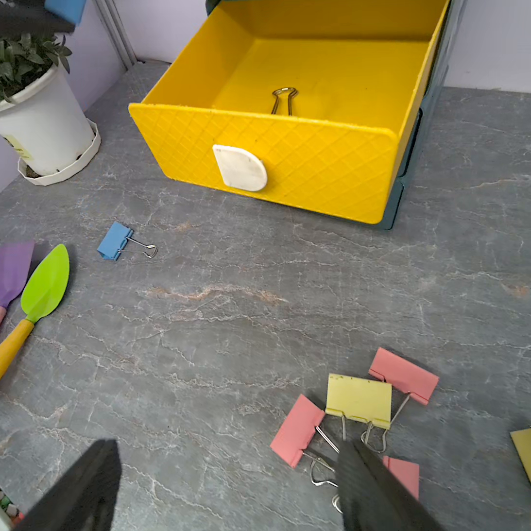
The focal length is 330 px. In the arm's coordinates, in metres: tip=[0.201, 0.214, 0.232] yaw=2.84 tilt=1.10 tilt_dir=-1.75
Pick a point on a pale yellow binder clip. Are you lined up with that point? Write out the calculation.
Pale yellow binder clip: at (358, 399)
Going straight down, the gripper lands at: (286, 503)
Gap right in the image ≈ 0.069 m
Gap up in the image ≈ 0.068 m
Image right, in the arm's axes = (cos(yaw), sin(yaw)) = (cos(2.84), sin(2.84)) = (-0.955, 0.297)
Image up, in the arm's axes = (-sin(yaw), cos(yaw)) = (-0.297, -0.955)
Move = gap right × image right + gap up × image up = 0.069 × (-0.955, 0.297) + 0.068 × (-0.297, -0.955) = (-0.086, -0.044) m
Goal = tip + move = (0.201, 0.214) + (-0.086, -0.044) = (0.115, 0.170) m
Distance to move = √((-0.086)² + (-0.044)²) = 0.097 m
Lined up (within 0.02 m)? 0.097 ≥ 0.02, so no
